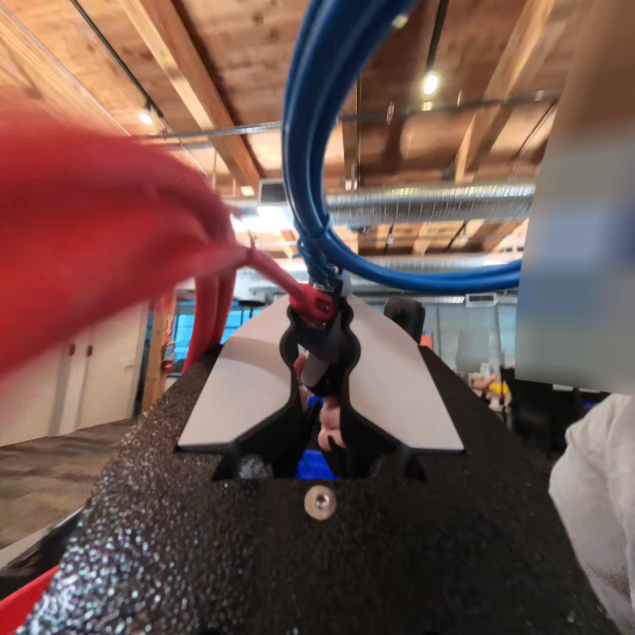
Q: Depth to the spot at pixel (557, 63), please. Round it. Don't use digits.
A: seven feet
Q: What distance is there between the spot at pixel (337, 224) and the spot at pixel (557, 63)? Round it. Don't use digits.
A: seven feet
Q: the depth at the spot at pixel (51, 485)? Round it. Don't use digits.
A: seven feet
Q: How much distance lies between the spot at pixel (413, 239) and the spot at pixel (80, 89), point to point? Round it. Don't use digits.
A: fifteen feet
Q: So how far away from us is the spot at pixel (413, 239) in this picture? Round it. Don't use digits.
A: fifteen feet
